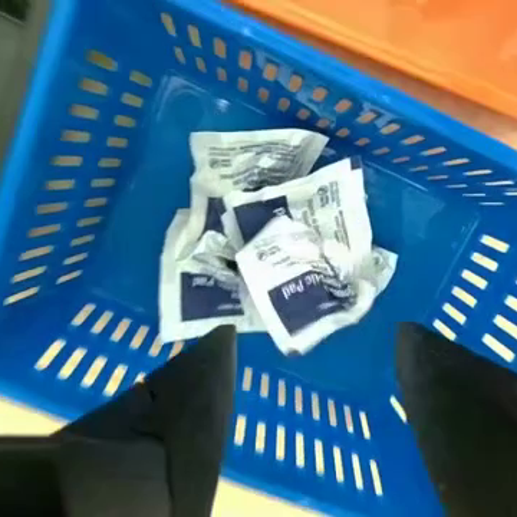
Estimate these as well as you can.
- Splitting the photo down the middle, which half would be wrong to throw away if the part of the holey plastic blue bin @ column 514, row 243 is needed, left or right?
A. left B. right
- B. right
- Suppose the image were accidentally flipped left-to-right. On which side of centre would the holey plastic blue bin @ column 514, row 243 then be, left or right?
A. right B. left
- B. left
